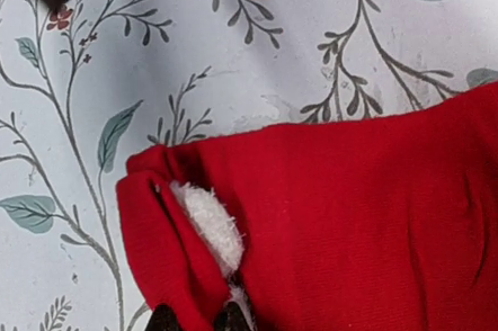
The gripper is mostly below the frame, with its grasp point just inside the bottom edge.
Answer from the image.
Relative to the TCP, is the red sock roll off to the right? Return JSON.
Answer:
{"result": true}
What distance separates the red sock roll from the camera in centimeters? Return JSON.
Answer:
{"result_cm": 8.3}
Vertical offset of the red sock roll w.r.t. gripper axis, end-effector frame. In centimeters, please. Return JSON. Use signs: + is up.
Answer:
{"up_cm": 2.7}
